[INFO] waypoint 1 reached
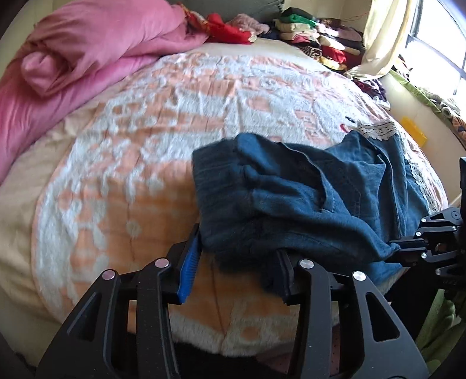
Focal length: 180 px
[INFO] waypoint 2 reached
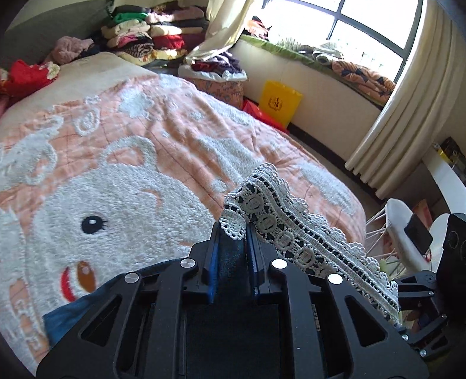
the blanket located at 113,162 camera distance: 22.9 cm
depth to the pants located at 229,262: 9.7 cm
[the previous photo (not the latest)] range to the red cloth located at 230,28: 72.0 cm
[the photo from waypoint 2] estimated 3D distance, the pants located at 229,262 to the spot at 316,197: 25.0 cm
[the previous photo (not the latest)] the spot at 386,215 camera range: 18.1 cm
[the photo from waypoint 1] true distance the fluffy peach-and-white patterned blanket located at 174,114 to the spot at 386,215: 34.5 cm
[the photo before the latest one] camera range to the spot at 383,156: 21.4 cm
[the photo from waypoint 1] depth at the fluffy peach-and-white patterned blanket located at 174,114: 25.8 cm
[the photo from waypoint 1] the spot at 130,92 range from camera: 29.0 cm
